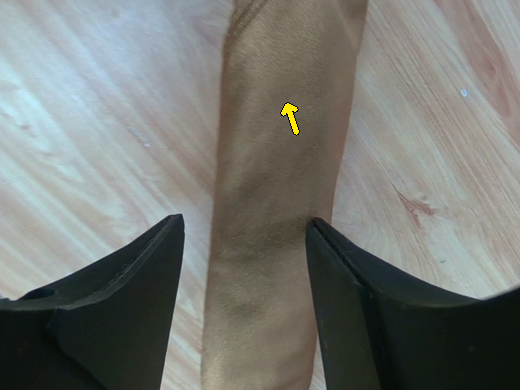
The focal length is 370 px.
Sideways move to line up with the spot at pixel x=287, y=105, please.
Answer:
18 millimeters to the right
